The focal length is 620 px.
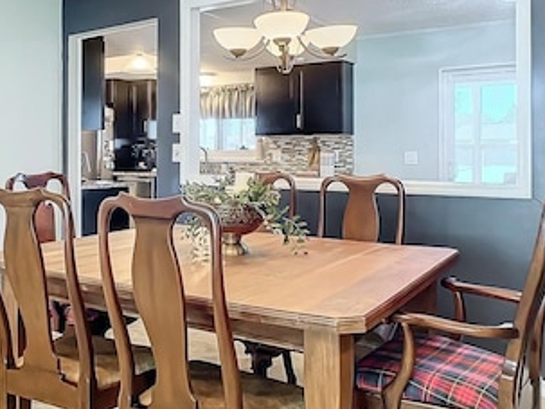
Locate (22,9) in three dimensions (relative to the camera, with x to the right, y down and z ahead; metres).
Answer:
(-1.93, -1.50, 4.45)

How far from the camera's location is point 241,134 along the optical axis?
7960 millimetres

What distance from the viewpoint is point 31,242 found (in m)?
1.77

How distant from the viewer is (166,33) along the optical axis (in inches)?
169

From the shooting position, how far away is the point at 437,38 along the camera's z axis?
628 centimetres

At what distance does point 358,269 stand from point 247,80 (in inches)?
232

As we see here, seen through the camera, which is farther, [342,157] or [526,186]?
[342,157]

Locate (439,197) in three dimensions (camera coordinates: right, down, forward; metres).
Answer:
(0.88, -0.05, 3.46)

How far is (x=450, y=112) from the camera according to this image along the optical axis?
6.39 metres

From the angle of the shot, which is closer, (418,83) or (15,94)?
(15,94)

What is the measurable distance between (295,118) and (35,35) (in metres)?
2.89

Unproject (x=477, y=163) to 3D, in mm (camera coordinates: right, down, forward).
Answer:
(1984, -427, 6362)

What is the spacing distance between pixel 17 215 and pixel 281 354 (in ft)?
6.14

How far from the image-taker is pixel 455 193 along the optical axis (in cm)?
341

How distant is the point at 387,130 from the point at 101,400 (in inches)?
205

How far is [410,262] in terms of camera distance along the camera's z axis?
7.92 ft

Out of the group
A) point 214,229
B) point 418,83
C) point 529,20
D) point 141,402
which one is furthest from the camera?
point 418,83

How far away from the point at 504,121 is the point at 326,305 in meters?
5.06

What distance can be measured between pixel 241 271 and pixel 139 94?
6.41 m

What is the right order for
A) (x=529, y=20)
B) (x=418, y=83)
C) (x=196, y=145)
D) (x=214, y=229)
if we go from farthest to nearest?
(x=418, y=83) → (x=196, y=145) → (x=529, y=20) → (x=214, y=229)

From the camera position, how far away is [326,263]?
92.4 inches

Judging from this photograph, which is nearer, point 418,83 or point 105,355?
point 105,355

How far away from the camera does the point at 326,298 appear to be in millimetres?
1799
